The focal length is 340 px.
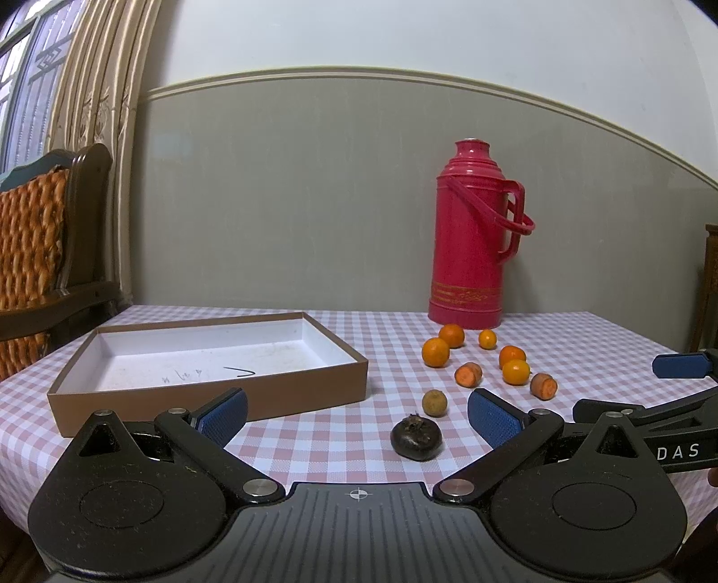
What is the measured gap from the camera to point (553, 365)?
1.452 ft

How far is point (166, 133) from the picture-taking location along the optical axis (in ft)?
2.107

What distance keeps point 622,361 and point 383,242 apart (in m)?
0.544

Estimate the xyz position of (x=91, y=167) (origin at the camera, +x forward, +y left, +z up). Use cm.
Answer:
(52.5, 60.5, 32.1)

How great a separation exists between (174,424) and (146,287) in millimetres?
810

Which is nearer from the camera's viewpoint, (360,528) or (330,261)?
(360,528)

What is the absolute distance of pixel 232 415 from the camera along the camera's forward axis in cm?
12.0

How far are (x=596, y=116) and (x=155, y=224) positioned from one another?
4.032 ft

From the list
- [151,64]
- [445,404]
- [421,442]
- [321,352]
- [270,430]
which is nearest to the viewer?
[421,442]

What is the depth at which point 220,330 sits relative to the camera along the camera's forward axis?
46.2 cm

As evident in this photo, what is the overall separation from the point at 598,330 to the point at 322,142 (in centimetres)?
74.3

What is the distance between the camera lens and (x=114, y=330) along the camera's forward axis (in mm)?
388

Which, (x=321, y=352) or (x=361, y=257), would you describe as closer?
(x=321, y=352)

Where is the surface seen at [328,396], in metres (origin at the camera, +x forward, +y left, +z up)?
(0.329, 0.031, -0.088)

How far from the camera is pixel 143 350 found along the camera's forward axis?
411mm

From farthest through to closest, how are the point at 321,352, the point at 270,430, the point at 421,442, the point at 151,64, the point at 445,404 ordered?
the point at 151,64 → the point at 321,352 → the point at 445,404 → the point at 270,430 → the point at 421,442

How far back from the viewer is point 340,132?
2.193ft

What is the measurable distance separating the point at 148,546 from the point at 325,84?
2.680ft

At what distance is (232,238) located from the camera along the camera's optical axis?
71.2 centimetres

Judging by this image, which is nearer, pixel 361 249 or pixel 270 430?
pixel 270 430

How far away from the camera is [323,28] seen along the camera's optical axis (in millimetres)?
615

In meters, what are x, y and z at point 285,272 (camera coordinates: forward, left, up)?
(0.735, 0.165, 0.080)

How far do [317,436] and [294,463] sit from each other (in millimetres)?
43
